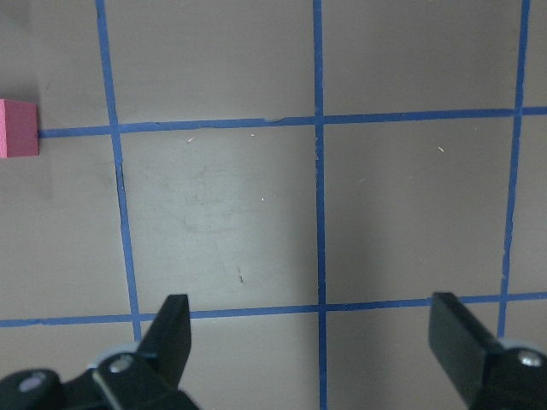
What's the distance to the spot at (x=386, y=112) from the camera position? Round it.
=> 47 centimeters
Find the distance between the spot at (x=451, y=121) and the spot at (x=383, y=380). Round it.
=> 35 centimeters
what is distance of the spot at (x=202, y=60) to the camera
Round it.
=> 46 centimeters
